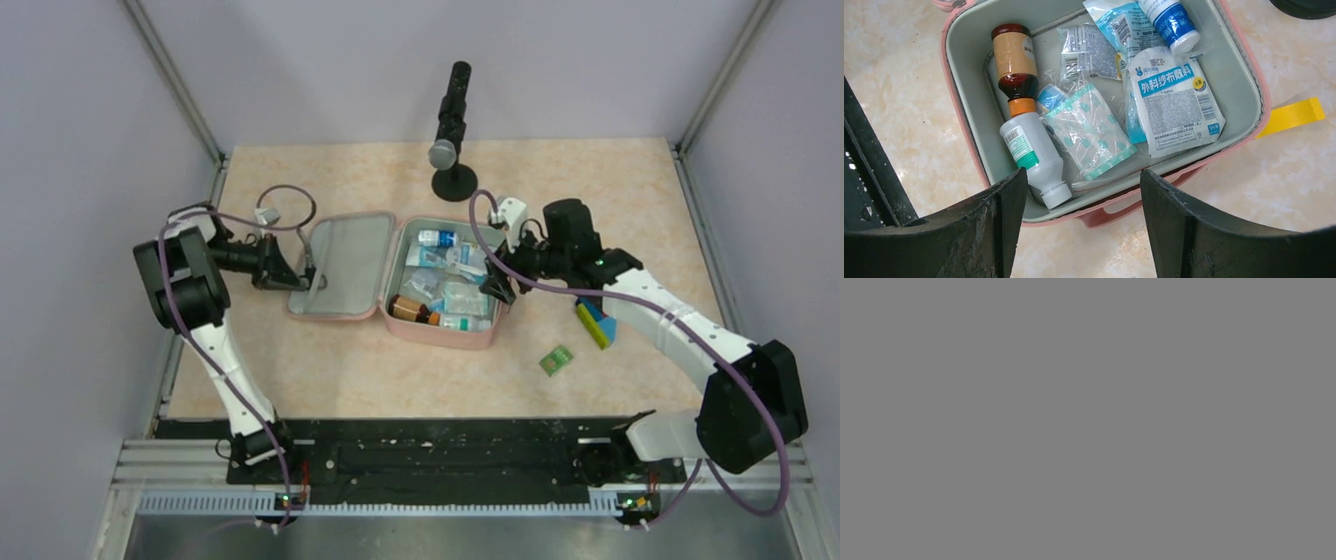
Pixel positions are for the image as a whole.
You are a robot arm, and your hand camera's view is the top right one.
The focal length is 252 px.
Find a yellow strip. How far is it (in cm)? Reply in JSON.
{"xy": [1290, 115], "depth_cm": 27.1}
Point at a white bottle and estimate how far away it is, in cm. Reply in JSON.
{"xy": [1032, 153], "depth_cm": 24.8}
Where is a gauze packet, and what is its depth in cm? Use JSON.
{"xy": [1171, 101], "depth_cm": 25.0}
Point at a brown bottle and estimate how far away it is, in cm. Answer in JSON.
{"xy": [1013, 58], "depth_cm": 26.5}
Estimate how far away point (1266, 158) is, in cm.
28.0
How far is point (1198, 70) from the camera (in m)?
0.260
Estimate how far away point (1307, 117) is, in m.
0.262
